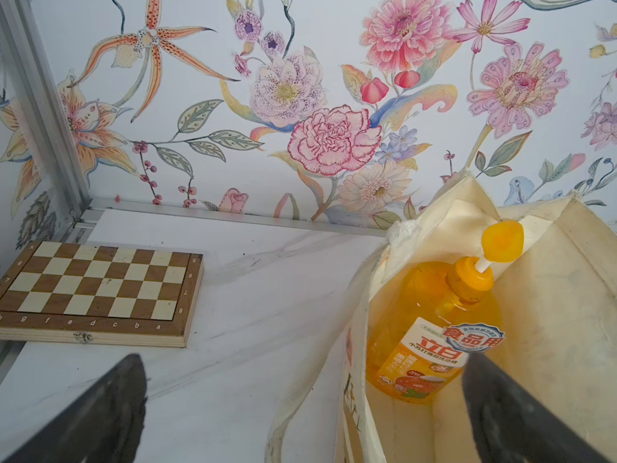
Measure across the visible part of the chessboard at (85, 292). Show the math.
Physical size: about 12.9 cm
Edge pixels: (83, 343), (87, 245)
Apparent size = sqrt((87 - 83)^2 + (343 - 245)^2) = 98 px
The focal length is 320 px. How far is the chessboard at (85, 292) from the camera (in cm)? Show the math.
Distance from the camera = focal length * physical size / apparent size = 320 * 12.9 / 98 = 42.1 cm
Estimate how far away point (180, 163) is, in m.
0.561
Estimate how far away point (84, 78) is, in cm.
46.6
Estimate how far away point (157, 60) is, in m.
0.455
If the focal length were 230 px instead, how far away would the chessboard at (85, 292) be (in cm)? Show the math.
Distance from the camera = focal length * physical size / apparent size = 230 * 12.9 / 98 = 30.3 cm
